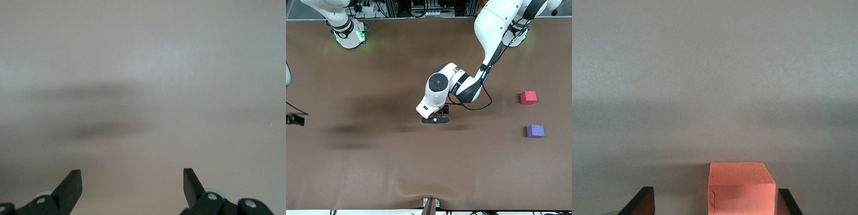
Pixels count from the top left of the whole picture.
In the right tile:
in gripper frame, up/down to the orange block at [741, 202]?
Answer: 9 mm down
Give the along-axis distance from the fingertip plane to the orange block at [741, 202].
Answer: 13 mm
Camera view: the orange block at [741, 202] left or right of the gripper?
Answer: right
